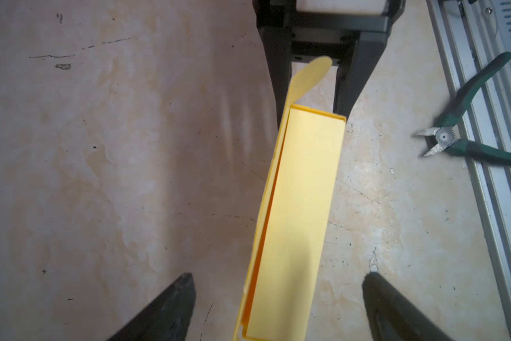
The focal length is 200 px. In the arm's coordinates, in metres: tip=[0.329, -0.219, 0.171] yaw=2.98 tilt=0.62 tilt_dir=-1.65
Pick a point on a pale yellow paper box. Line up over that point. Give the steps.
Pale yellow paper box: pixel (279, 289)
Going straight down, the gripper lands at: (281, 265)
Offset right in the image ≈ -0.002 m
Offset up in the image ≈ -0.014 m
Image right, in the arm's axes = (cos(yaw), sin(yaw)) = (cos(2.98), sin(2.98)) = (-0.987, 0.161)
Image up, in the arm's axes = (-sin(yaw), cos(yaw)) = (-0.161, -0.987)
Move = offset right × image right + offset up × image up = -0.002 × (-0.987, 0.161) + (-0.014) × (-0.161, -0.987) = (0.004, 0.013) m
Goal = tip + move = (0.329, -0.219) + (0.004, 0.013) = (0.333, -0.206) m
Distance to move = √(0.004² + 0.013²) = 0.014 m
Already lined up (within 0.02 m)? 0.014 < 0.02, so yes
